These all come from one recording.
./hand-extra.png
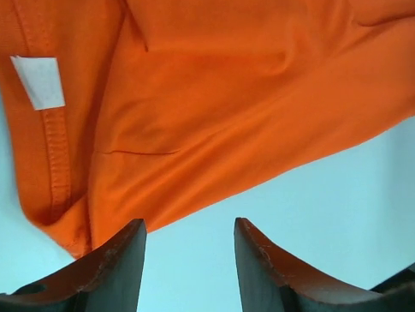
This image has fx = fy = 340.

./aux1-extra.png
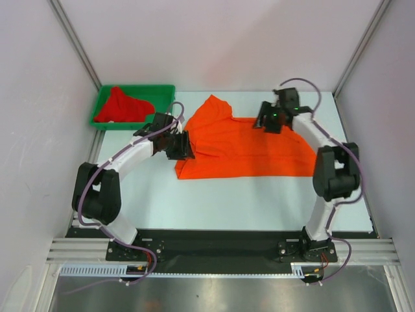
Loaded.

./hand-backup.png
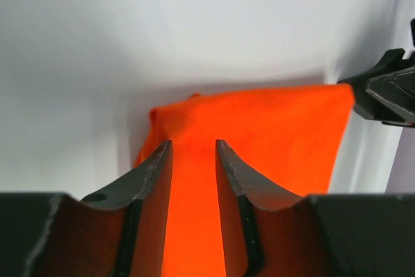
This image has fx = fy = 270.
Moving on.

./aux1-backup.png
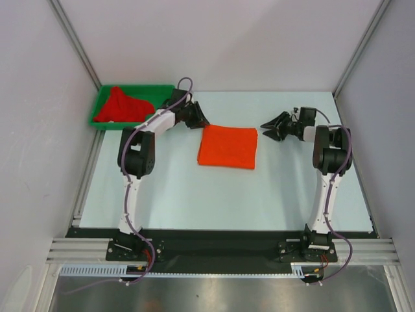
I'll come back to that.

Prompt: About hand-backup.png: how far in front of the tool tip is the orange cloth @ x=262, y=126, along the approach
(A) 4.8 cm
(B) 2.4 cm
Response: A

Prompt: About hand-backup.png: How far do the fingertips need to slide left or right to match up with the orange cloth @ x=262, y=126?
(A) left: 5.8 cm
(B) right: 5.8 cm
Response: B

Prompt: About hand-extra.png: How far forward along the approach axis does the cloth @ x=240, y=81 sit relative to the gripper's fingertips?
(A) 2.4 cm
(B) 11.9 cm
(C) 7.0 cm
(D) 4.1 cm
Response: B

